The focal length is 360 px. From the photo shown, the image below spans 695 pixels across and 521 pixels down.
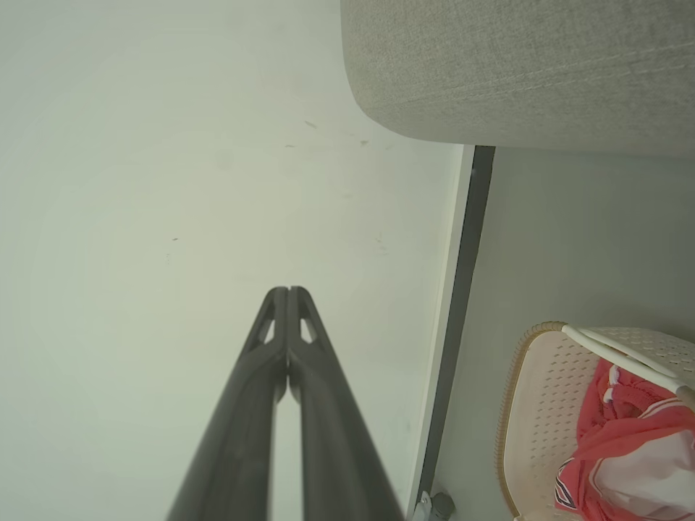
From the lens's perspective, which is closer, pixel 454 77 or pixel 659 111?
pixel 659 111

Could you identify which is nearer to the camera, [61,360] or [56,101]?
[56,101]

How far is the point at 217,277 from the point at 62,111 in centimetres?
36.9

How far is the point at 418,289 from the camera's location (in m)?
0.847

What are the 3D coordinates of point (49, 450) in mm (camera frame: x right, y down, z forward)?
(-655, 419, 665)

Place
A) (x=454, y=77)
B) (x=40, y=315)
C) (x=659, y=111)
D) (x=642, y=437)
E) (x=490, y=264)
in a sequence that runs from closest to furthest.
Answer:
(x=659, y=111), (x=454, y=77), (x=642, y=437), (x=40, y=315), (x=490, y=264)

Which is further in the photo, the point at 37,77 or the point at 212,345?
the point at 212,345

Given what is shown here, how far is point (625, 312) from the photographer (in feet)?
1.769

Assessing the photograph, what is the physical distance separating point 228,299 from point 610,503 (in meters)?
0.644

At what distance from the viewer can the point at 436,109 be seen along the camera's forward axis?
309mm

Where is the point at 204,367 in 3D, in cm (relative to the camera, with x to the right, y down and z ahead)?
(-31.3, 23.3, 73.1)

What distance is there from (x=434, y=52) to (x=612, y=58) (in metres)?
0.126

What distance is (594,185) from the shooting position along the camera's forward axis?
586 mm

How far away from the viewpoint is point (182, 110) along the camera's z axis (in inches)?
22.64

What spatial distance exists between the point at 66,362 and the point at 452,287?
2.780 ft

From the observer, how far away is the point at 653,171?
502mm

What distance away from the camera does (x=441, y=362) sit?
936 millimetres

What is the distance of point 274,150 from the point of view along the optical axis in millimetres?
642

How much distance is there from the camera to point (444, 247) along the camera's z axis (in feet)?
2.726

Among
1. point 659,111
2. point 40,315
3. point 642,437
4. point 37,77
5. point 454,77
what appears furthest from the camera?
point 40,315

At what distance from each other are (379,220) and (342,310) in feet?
0.700

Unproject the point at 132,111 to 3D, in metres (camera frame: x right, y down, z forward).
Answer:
(-0.350, -0.246, 0.551)

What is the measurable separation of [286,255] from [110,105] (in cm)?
39.2
